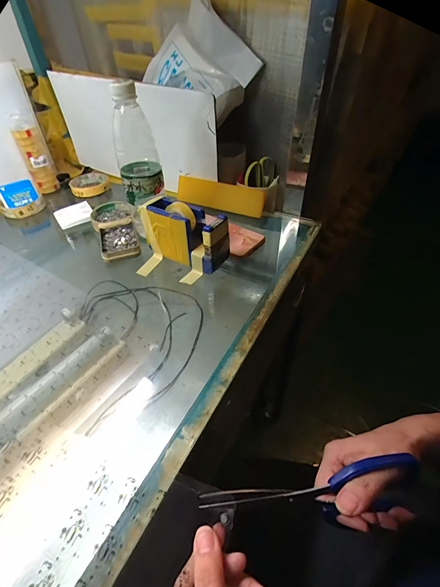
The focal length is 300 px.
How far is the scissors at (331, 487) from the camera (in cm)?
24.9
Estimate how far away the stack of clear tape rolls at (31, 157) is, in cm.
65.6
